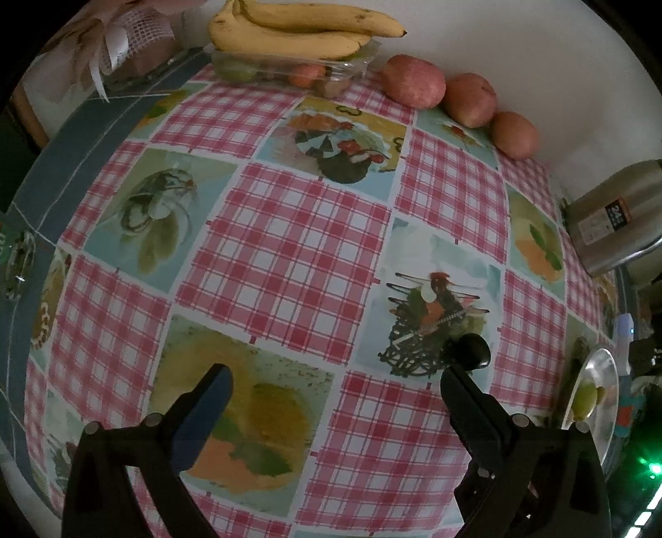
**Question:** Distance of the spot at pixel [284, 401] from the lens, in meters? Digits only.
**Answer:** 0.145

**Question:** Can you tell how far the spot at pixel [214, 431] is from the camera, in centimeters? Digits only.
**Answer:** 13.1

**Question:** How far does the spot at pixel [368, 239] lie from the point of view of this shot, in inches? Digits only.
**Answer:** 7.1

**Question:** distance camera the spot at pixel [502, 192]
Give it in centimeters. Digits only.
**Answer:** 22.4

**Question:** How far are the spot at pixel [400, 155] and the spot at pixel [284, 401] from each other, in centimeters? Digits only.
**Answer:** 22.3

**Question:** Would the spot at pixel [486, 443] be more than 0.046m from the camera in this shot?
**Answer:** Yes.

